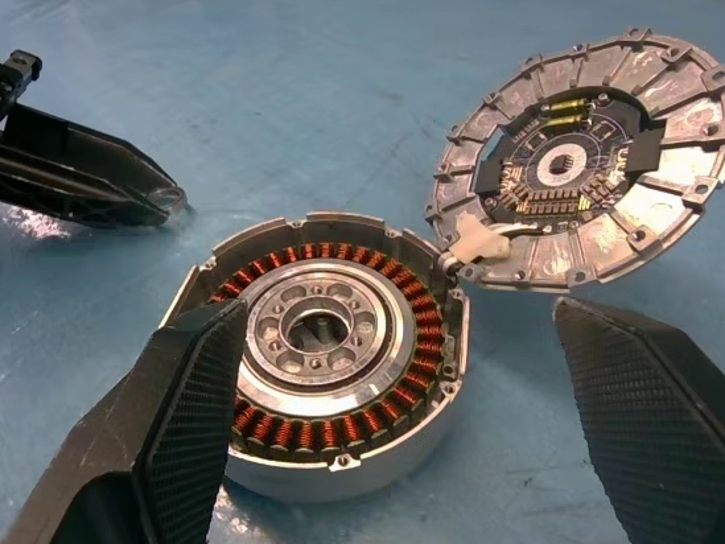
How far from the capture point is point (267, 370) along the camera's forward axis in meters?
0.151

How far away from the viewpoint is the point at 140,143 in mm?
292

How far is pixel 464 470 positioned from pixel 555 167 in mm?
99

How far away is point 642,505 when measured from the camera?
0.079 meters

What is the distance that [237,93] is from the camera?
1.072 ft

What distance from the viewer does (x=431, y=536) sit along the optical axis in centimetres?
14.8

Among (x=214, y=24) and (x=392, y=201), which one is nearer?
(x=392, y=201)

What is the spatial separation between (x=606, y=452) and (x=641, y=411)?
13mm

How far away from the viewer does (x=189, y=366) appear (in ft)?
0.246

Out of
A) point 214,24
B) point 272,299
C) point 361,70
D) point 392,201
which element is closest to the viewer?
point 272,299

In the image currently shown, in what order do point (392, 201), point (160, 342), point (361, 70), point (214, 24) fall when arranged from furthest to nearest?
point (214, 24) > point (361, 70) > point (392, 201) > point (160, 342)

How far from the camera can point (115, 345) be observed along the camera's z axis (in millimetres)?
197

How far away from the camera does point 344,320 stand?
0.170m

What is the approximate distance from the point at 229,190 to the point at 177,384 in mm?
201

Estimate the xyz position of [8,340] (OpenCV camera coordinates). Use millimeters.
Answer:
(-140, 27, 201)

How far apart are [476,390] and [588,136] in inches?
3.55

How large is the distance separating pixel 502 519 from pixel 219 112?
10.39 inches

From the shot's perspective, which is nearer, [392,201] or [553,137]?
[553,137]

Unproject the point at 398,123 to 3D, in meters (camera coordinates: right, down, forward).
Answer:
(0.020, -0.084, 0.295)

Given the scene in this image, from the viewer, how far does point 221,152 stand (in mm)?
283

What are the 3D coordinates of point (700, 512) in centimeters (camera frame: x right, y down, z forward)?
(4.2, 3.0, 6.8)

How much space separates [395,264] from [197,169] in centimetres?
14.3

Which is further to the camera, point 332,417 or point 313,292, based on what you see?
point 313,292
